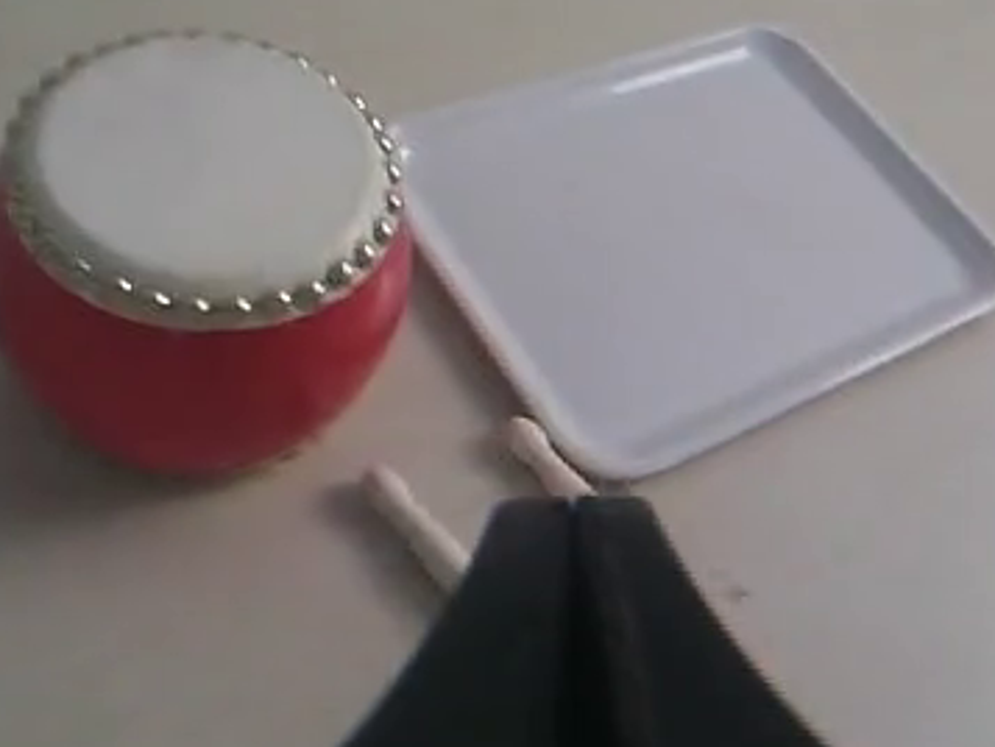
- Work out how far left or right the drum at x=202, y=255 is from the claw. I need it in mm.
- 107 millimeters to the left
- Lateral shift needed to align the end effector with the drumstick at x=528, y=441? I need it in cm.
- 1.3 centimeters to the left
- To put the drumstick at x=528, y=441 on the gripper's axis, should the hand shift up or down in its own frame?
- down
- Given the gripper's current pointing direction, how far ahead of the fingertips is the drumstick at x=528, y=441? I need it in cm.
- 34.8 centimeters
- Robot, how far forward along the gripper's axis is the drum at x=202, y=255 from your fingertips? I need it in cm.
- 27.7 centimeters
